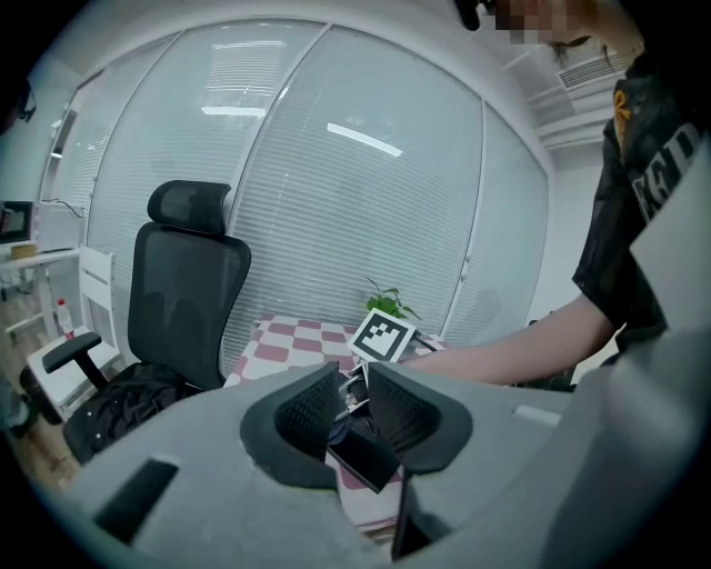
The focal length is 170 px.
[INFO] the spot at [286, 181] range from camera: 22 inches.
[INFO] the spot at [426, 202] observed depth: 27 inches.
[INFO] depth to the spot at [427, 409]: 2 inches.
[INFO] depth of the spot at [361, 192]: 25 inches.
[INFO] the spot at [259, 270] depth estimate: 24 inches.
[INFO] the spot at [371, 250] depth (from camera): 27 inches.
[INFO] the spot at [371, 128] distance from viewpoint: 22 inches.
